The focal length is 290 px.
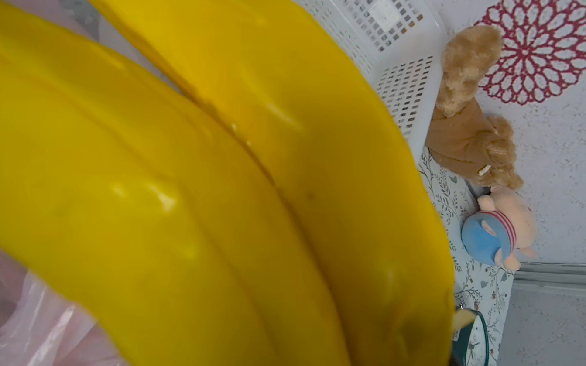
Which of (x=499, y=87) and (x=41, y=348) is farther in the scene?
(x=499, y=87)

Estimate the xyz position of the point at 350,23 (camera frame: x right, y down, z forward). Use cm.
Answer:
(9.1, -23.3, 43.9)

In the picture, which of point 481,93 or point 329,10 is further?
point 481,93

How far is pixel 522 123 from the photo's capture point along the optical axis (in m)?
0.472

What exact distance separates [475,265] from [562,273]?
0.245 m

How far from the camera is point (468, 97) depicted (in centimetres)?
37.8

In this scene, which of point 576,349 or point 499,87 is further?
point 576,349

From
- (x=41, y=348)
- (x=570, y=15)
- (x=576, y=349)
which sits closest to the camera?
(x=41, y=348)

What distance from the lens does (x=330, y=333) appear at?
7.0cm

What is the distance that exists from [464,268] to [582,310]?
0.279 metres

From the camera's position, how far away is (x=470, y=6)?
41.7 centimetres

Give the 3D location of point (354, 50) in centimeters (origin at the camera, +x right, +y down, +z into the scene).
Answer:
(9.7, -19.3, 43.7)

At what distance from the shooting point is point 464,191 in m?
0.547

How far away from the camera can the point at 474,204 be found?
0.558 metres

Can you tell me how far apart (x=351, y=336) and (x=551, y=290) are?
785 mm

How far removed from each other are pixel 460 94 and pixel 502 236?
0.259 m

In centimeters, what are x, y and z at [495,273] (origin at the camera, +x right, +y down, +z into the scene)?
(42.3, 17.7, 56.4)

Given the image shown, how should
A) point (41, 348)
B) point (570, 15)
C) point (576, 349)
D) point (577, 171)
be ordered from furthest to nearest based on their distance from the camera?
point (576, 349), point (577, 171), point (570, 15), point (41, 348)

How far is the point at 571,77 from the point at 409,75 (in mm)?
263

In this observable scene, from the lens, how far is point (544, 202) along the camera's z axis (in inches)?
20.92

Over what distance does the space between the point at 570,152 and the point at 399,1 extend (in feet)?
1.276

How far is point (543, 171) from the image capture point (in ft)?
1.635

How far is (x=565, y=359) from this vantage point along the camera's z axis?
1.620ft
